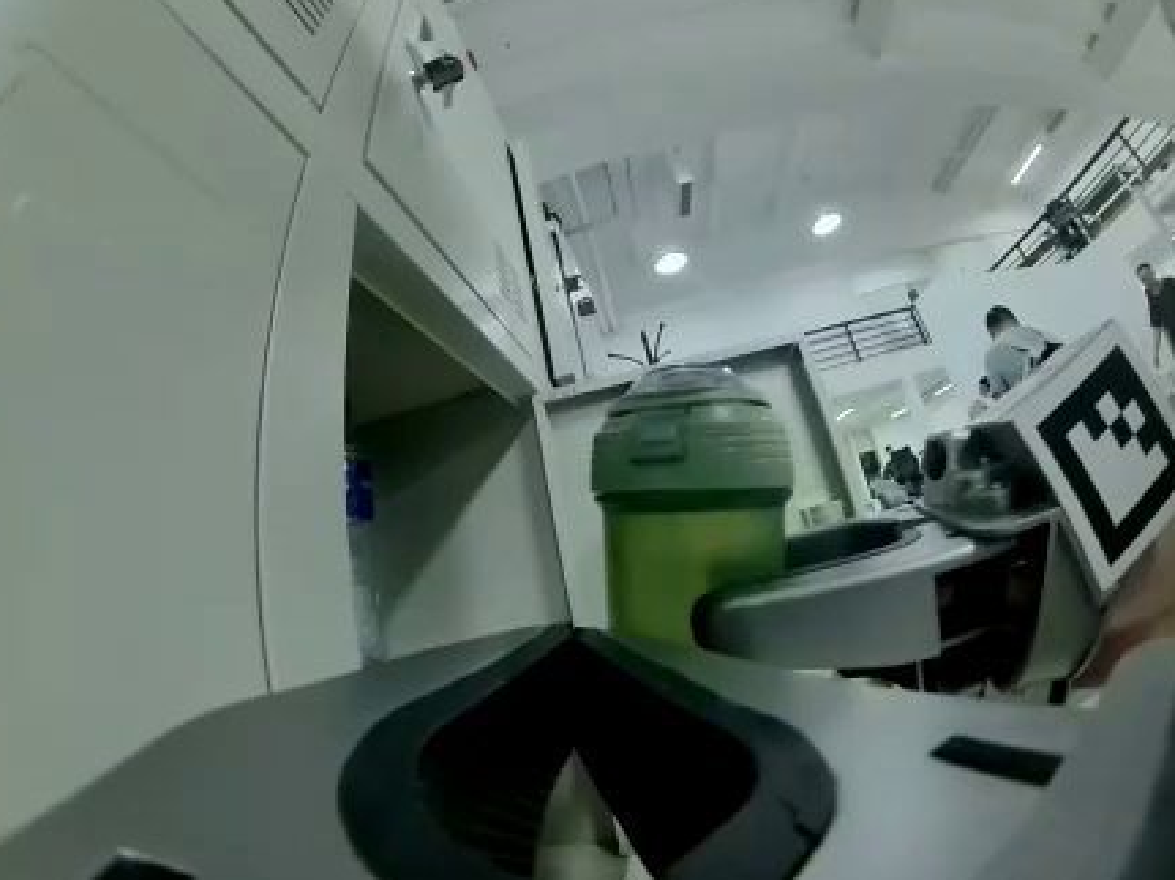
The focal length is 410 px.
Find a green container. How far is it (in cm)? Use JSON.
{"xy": [693, 461], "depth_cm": 13.8}
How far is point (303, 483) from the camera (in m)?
0.095
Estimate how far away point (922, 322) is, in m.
5.137
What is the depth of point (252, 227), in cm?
9.1
